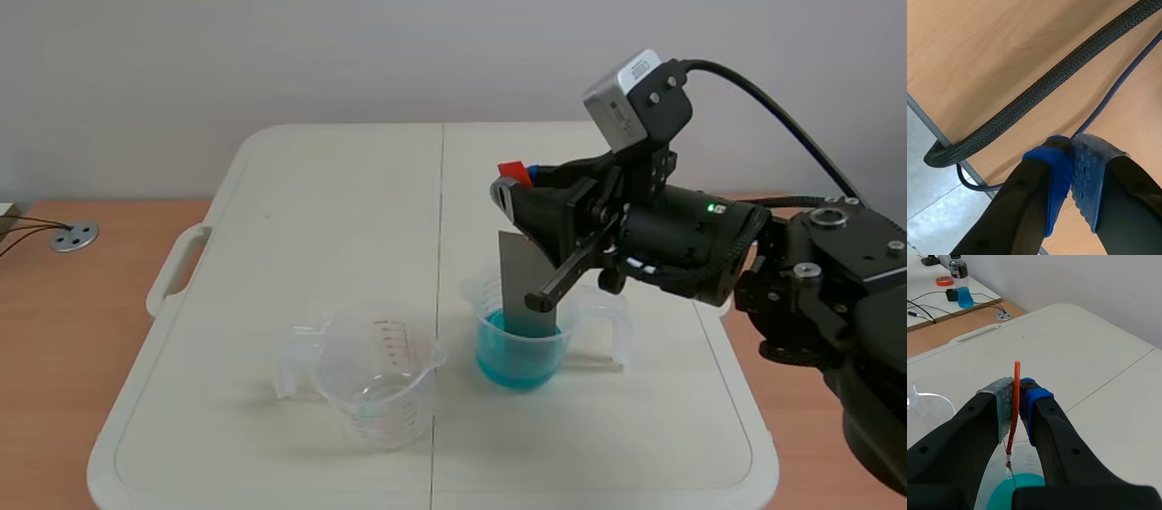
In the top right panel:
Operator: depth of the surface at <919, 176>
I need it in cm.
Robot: ~105.8 cm
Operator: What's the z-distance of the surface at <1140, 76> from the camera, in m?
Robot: ~0.291 m
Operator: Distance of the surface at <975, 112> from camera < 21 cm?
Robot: no
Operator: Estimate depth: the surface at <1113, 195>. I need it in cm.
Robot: ~9.6 cm
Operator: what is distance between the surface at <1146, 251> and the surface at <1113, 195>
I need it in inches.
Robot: ~0.8 in
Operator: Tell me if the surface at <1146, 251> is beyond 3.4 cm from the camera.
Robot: yes
